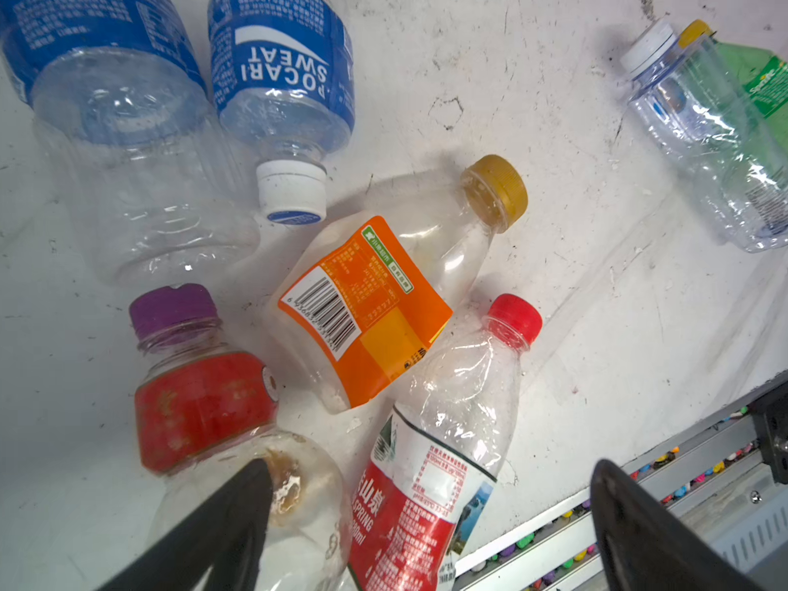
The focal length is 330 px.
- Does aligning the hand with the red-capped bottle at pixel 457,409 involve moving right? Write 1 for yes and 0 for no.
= 1
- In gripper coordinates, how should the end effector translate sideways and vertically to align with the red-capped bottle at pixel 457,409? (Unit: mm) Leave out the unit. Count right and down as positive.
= [13, 35]
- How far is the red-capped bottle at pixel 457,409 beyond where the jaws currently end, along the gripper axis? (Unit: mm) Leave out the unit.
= 60
